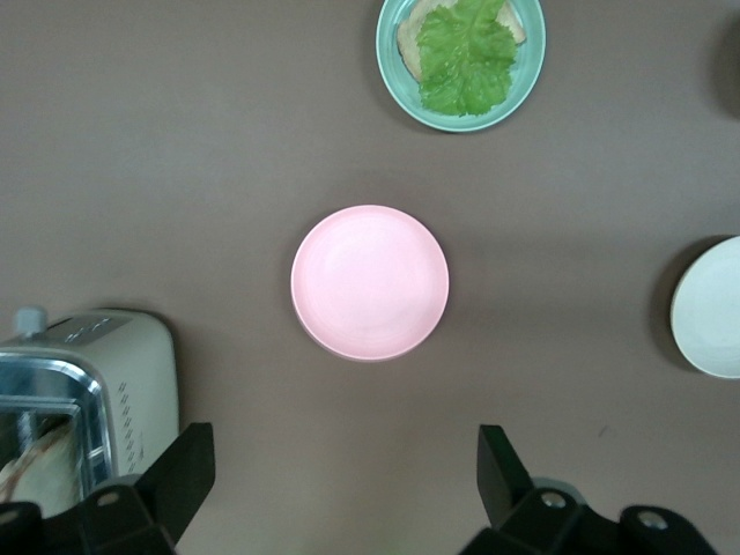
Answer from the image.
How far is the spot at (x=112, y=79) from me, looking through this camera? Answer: 521 mm
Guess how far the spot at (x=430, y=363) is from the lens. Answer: 601 mm
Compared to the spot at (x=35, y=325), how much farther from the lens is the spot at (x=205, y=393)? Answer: 156 mm
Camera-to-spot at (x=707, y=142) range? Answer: 558 mm
